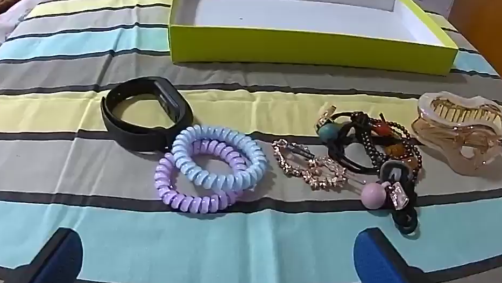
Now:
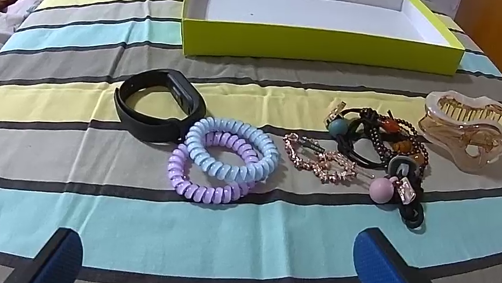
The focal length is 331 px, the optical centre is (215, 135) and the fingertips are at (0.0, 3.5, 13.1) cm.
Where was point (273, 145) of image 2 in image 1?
[261, 152]
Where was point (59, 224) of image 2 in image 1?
[50, 231]
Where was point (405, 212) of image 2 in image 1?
[398, 218]
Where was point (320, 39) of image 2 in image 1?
[310, 42]
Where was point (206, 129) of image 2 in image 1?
[192, 137]
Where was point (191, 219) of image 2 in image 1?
[179, 229]
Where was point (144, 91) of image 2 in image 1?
[131, 99]
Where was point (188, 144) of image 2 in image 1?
[174, 153]
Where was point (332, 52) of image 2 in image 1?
[323, 55]
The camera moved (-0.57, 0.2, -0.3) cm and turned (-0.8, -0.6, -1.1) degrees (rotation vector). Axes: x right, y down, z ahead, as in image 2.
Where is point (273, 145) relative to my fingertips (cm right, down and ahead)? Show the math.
In image 1: (261, 152)
Lens distortion: small
Without the rotation = (261, 152) rotated by (0.8, 0.6, 1.1) degrees = (264, 148)
Shift in x = 264 − 273 = -9 px, too small to triangulate
Depth by eye ≈ 19.5 cm
Right of the camera = (x − centre x) × depth ÷ focal length = (273 − 215) × 19.5 ÷ 331 = 3.4 cm
Down from the camera = (y − centre y) × depth ÷ focal length = (145 − 135) × 19.5 ÷ 331 = 0.6 cm
Offset = (right, down, depth) − fingertips = (3.4, 0.6, 19.5) − (0.0, 3.5, 13.1) = (3.4, -2.9, 6.4) cm
Between the fingers? no
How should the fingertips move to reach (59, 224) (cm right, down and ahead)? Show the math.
In image 1: (50, 231)
Lens distortion: too large to triangulate
Depth by eye ≈ 16.6 cm
Right of the camera ≈ -8.7 cm
Down from the camera ≈ 5.0 cm
Offset = (right, down, depth) − fingertips = (-8.7, 5.0, 16.6) − (0.0, 3.5, 13.1) = (-8.7, 1.5, 3.5) cm
Between the fingers? no
